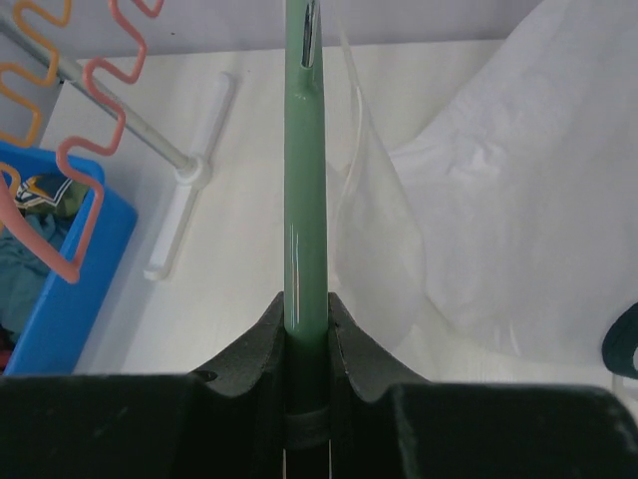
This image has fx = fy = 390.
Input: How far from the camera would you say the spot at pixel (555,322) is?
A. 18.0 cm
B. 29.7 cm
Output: B
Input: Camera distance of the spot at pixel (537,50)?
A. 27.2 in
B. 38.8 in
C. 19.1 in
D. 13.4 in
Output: D
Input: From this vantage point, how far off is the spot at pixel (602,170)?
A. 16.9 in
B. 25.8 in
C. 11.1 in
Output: C
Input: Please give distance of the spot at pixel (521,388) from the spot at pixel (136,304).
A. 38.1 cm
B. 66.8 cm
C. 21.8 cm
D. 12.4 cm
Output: B
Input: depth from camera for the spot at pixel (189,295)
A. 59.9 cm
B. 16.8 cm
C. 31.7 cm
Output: A
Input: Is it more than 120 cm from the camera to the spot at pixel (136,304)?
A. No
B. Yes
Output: A
